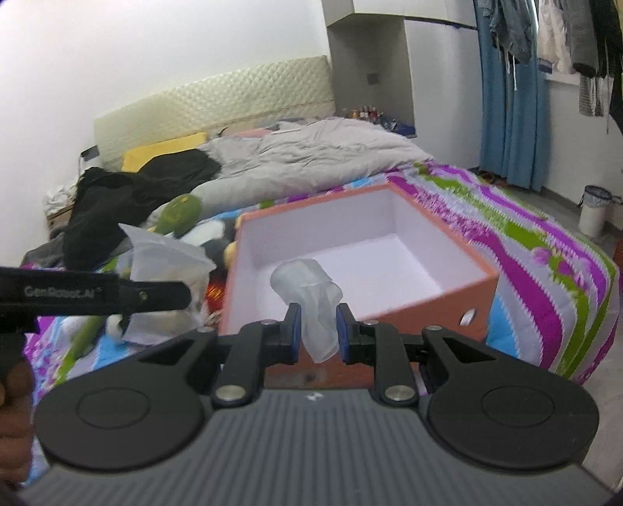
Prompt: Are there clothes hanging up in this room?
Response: Yes, several garments are hanging at the upper right.

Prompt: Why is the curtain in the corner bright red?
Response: The curtain is actually blue, not red.

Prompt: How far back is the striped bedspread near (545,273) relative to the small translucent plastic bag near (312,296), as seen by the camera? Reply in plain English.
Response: How much farther the striped bedspread near (545,273) is than the small translucent plastic bag near (312,296) from the camera: 25.6 centimeters.

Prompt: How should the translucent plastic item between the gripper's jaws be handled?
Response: Hold it with a light, steady grip, as it looks thin and could be crushed.

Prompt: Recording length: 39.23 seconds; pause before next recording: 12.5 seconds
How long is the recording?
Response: The recording is 39.23 seconds long.

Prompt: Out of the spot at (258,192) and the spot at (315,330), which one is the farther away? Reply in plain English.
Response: From the camera's viewpoint, the farther of the spot at (258,192) and the spot at (315,330) is the spot at (258,192).

